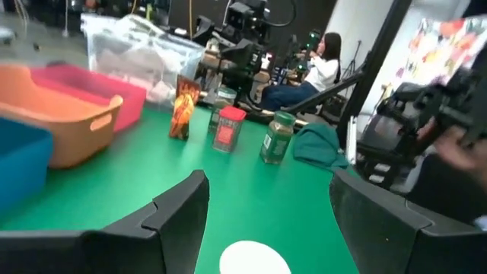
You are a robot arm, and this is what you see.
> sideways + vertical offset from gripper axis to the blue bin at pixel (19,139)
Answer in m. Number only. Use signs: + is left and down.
+0.294, +0.049
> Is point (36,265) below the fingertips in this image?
yes
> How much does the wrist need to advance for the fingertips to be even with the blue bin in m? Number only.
0.189
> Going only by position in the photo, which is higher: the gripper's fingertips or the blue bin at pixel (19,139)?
the blue bin at pixel (19,139)
